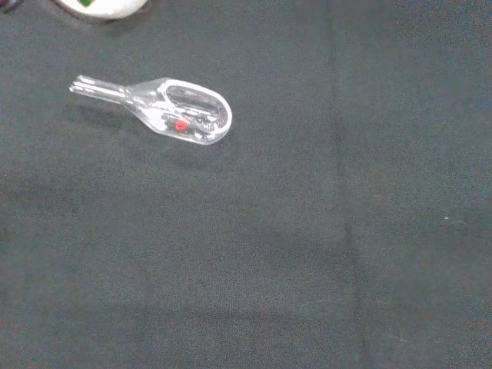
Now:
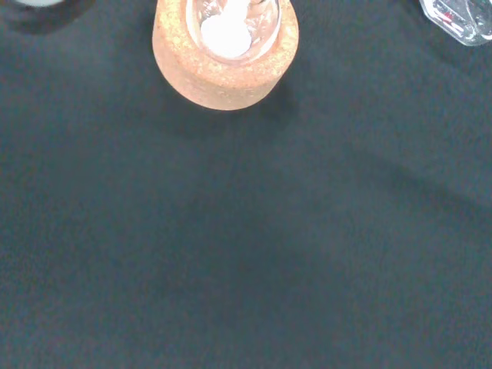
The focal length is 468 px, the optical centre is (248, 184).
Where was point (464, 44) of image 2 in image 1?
[206, 143]
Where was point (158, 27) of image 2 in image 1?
out of view
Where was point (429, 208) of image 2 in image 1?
[193, 342]
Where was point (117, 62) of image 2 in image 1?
out of view
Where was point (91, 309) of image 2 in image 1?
out of view
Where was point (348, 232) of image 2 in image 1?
out of view
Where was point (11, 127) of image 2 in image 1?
out of view
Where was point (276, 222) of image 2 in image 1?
out of view
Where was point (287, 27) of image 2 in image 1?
out of view
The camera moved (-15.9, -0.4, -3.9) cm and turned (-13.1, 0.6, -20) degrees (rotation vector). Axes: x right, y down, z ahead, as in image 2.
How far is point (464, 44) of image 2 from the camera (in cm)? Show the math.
In image 1: (206, 143)
Lens distortion: small
With the camera's turn undone = (206, 143) rotated by (13.1, -0.6, 20) degrees = (235, 19)
Disparity in x = 235 - 464 = -229 px
Pixels from centre = 235 - 248 = -13 px
Depth = (focal length × move right - pixels from centre × move ahead) / disparity = (468 × (-15.9) - (-13) × (-3.9)) / (-229) = (-7441.2 - 50.7) / (-229) = -7491.9 / (-229) = 32.7 cm
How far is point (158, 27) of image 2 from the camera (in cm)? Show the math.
In image 1: out of view, so can't triangulate
Estimated depth ≈ 23.7 cm
